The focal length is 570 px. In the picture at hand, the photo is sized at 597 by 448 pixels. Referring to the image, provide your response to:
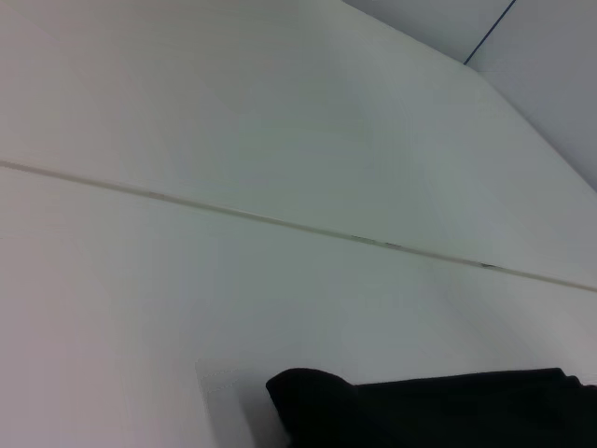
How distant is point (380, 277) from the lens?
35.2 cm

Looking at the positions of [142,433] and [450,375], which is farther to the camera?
[450,375]

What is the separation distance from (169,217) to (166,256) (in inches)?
1.12

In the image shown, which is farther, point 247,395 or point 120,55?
point 120,55

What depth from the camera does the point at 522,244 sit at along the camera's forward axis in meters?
0.53

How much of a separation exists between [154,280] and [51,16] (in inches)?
8.89

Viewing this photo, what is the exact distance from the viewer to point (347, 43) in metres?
0.73

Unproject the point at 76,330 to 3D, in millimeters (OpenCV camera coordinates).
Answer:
(-80, 39, 212)

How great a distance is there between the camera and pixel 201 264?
10.82 inches

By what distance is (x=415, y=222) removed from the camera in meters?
0.44

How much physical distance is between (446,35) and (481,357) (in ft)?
2.69

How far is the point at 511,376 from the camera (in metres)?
0.33

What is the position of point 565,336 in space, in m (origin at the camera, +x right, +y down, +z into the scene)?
(0.204, 0.082, 0.430)

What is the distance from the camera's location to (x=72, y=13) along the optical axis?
1.290ft

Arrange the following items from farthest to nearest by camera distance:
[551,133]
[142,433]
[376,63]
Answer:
[551,133]
[376,63]
[142,433]

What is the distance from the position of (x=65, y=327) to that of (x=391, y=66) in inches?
25.25

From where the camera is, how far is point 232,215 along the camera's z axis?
0.32 metres

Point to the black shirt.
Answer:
[420,411]
